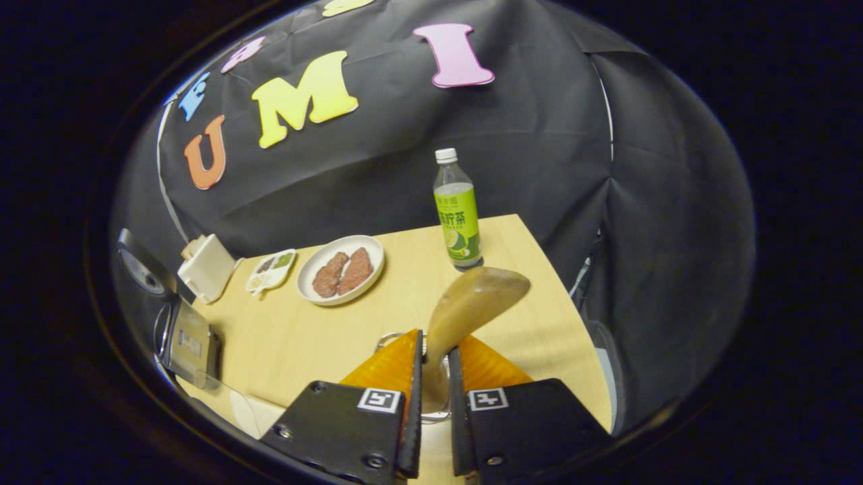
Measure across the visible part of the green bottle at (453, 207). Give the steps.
Actual size ≈ 5.8 cm
Endpoints: (438, 211), (475, 204)
Apparent size = √((475 - 438)² + (211 - 204)²) = 38 px
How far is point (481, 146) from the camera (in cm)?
52.3
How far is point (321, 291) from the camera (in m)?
0.371
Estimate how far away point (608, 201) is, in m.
0.549
